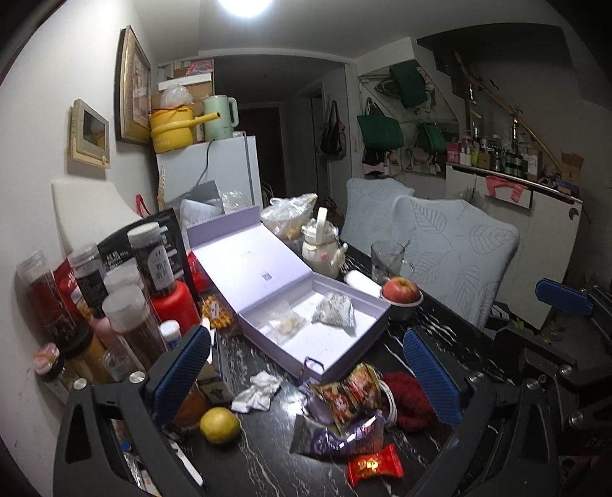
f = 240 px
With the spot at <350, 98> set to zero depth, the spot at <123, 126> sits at -124.2 cm.
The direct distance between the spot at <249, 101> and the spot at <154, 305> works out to 395.8 cm.
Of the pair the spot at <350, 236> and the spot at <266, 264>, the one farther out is the spot at <350, 236>.
